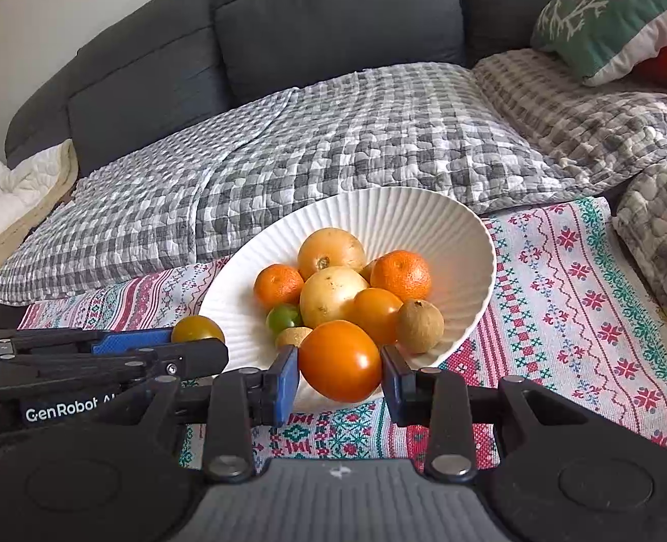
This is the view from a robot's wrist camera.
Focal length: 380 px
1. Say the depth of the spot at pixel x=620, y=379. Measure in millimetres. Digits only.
158
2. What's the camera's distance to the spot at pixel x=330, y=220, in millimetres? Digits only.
327
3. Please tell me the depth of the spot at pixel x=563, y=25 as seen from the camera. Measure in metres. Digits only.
0.321
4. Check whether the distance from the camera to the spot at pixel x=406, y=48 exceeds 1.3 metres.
no
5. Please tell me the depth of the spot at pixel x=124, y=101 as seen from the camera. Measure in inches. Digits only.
33.5
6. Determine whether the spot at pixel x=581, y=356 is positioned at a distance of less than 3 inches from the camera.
no
